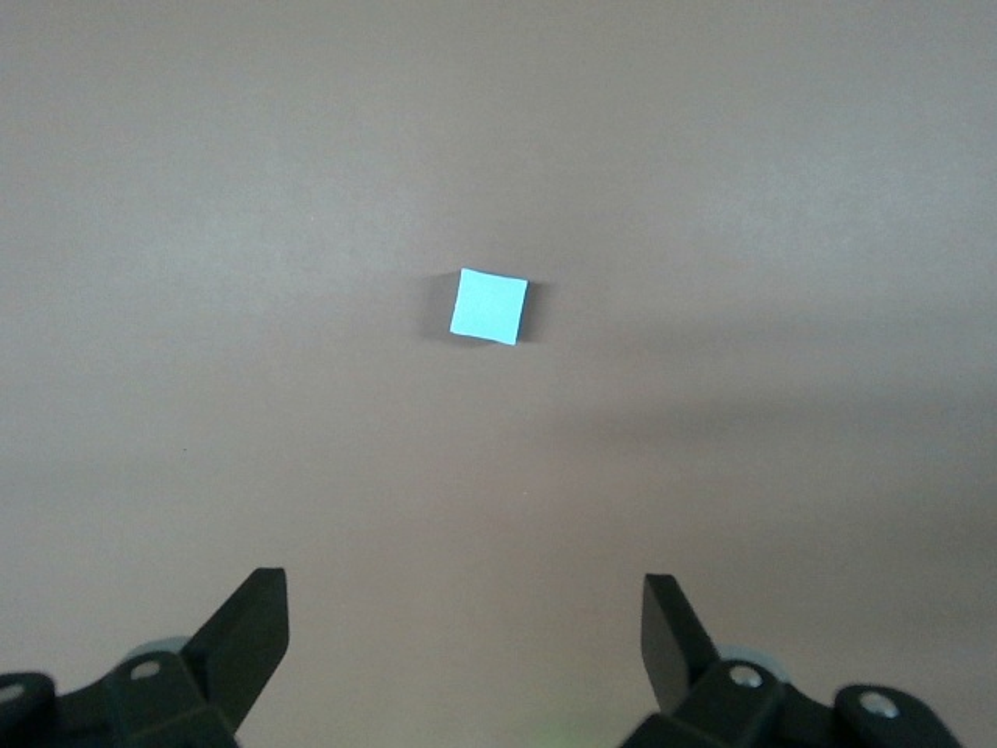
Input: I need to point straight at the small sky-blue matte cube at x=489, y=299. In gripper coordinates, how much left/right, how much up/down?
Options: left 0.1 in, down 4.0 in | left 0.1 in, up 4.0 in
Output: left 0.1 in, up 4.0 in
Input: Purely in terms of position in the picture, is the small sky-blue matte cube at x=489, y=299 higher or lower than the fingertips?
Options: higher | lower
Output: higher
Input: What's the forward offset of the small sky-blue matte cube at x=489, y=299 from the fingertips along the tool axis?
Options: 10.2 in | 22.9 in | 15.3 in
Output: 15.3 in
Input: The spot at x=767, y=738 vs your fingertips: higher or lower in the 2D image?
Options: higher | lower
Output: lower
